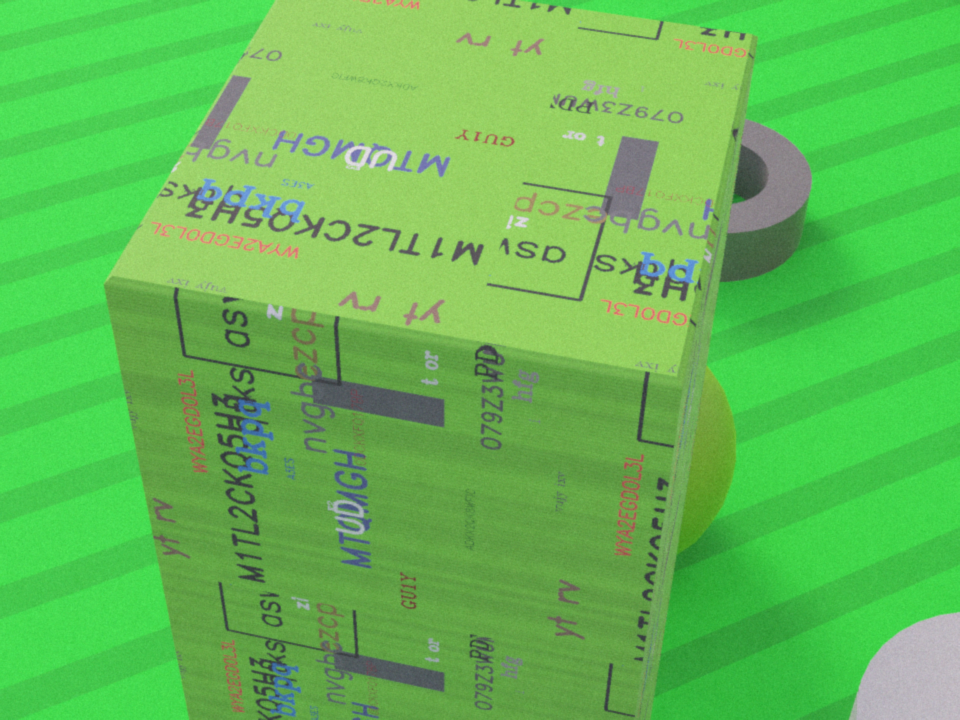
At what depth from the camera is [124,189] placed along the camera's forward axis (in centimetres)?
51.1

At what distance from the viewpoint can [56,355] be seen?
459 millimetres

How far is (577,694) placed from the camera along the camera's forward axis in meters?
0.22

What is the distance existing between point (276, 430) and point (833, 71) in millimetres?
411

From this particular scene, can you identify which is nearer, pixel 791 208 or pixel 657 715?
pixel 657 715

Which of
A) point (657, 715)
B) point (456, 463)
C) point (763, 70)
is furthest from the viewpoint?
point (763, 70)

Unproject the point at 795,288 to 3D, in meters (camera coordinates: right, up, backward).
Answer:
(0.093, 0.021, -0.483)

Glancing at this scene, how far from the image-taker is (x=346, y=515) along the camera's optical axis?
201 mm

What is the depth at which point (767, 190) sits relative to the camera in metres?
0.48

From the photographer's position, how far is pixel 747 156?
50.2 centimetres

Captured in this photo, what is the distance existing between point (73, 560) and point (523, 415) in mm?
253

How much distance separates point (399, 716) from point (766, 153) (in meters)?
0.31

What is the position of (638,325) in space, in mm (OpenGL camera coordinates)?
(17, 4, -178)

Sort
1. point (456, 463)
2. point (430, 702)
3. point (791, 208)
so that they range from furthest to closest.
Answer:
point (791, 208)
point (430, 702)
point (456, 463)

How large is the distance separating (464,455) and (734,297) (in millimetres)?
303

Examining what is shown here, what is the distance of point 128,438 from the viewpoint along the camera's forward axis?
1.434 ft

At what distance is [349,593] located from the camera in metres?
0.21

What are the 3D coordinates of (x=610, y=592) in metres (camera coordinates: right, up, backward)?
(0.016, -0.028, -0.199)

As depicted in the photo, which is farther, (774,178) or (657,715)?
(774,178)

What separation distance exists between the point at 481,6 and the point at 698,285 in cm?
6.1

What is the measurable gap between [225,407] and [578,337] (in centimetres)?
4.4

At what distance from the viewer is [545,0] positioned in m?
0.59

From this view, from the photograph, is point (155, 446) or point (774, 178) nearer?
point (155, 446)
